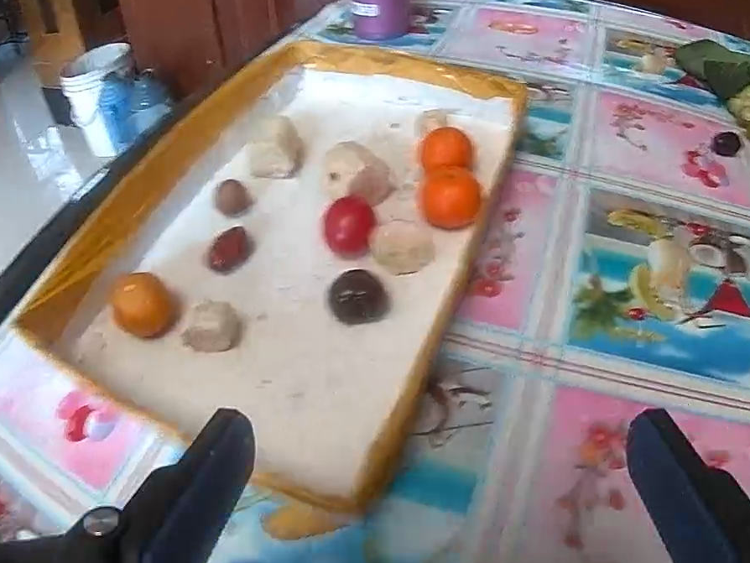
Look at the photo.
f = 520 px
In the photo, is the dark round fruit at pixel (355, 294) right or left of the yellow-rimmed tray at pixel (59, 272)?
Answer:
Right.
which direction does the yellow-rimmed tray at pixel (59, 272) need to be dragged to reach the red fruit at pixel (348, 224), right or left?
Answer:
Right.
To get to the dark round fruit at pixel (355, 294), must the white bucket at pixel (91, 86) move right or left in the picture?
Answer:
Right.
The white bucket at pixel (91, 86) won't move. To reach it, does the yellow-rimmed tray at pixel (59, 272) go up or down in the image?
Answer:
Up.
compared to the red fruit at pixel (348, 224), is the white bucket at pixel (91, 86) farther from or closer to the camera?
Answer:
Farther.
Would a robot that picked up the white bucket at pixel (91, 86) and carried it to the yellow-rimmed tray at pixel (59, 272) need to move it farther from the camera or closer to the camera?
Answer:
Closer.
Is the red fruit at pixel (348, 224) broader than 0.05 m?
Answer:
No.
